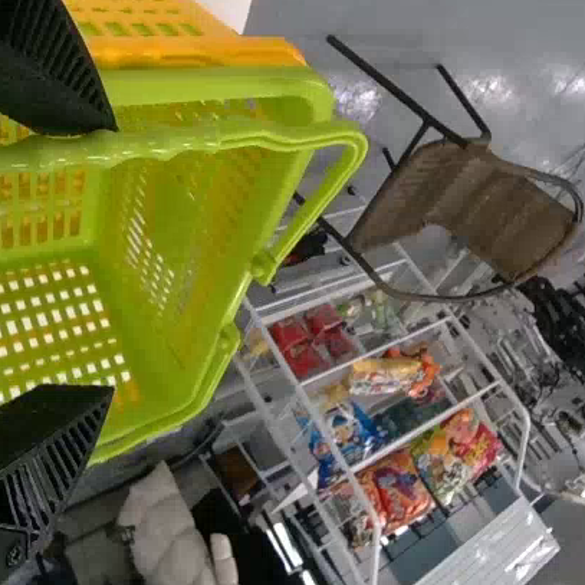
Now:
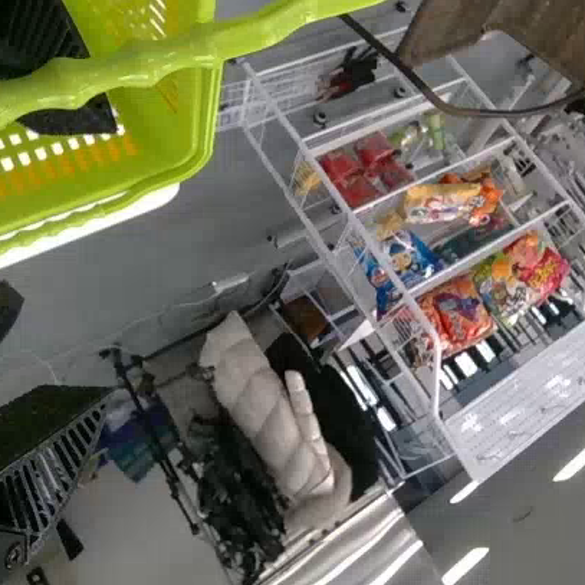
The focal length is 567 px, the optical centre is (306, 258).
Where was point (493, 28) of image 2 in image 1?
[433, 222]
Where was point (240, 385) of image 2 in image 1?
[161, 549]
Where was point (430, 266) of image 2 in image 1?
[371, 438]
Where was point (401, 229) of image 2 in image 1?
[345, 400]
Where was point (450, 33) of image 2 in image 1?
[396, 224]
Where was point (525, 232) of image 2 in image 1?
[460, 408]
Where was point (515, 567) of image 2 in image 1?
out of view
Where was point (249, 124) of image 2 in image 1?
hidden
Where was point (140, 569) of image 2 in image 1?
out of view
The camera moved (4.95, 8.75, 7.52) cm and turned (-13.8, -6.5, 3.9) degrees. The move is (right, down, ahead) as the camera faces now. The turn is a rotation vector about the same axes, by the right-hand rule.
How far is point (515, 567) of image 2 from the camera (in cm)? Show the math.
Same point in image 1: out of view, so can't triangulate
Estimated depth ≈ 469.3 cm
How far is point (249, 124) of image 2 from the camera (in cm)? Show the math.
Same point in image 1: hidden, so can't triangulate
Estimated depth ≈ 201.4 cm
